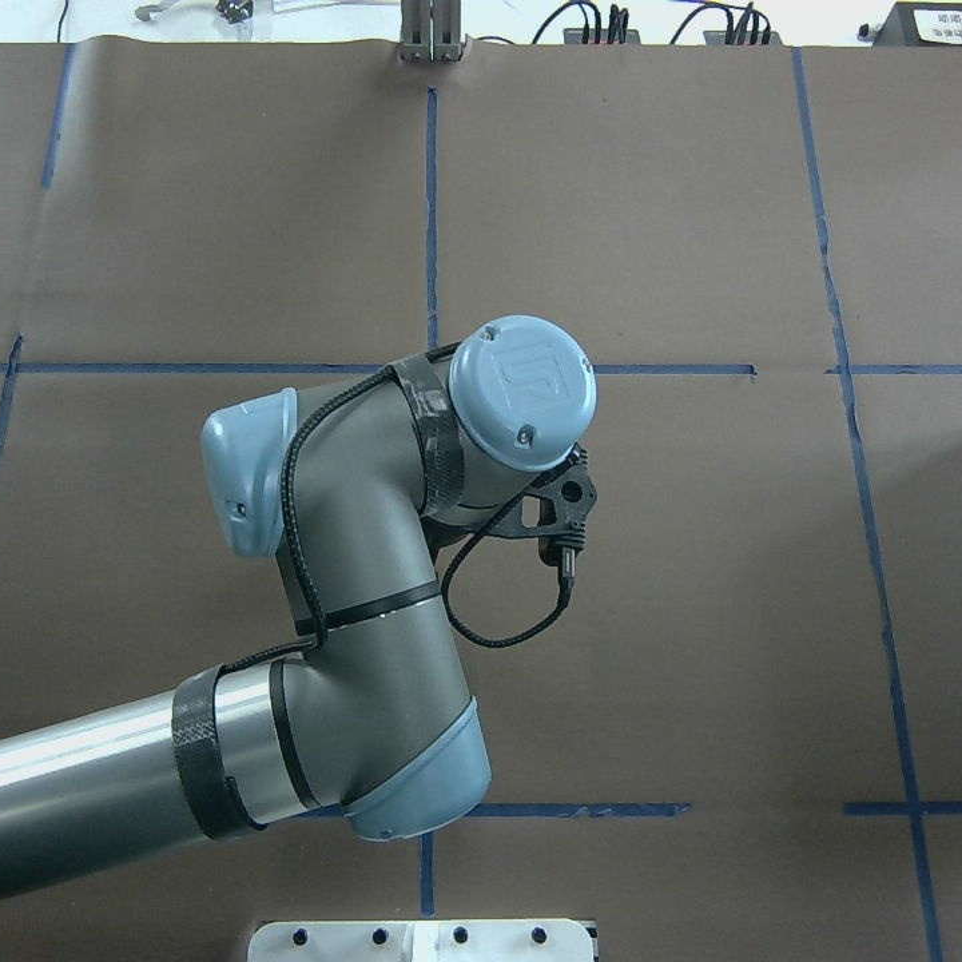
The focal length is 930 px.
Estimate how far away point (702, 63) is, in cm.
103.5
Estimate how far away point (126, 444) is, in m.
0.86
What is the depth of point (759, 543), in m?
0.84
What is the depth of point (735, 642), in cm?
80.7
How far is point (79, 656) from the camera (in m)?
0.80
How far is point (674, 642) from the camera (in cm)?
80.5
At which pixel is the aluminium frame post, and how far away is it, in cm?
(429, 30), 99.1 cm
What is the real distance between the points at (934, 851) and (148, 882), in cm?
62.6
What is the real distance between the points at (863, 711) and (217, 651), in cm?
55.1
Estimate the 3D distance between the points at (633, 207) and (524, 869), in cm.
64.9
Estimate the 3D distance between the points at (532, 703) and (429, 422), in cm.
40.4
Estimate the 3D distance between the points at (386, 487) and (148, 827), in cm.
19.4
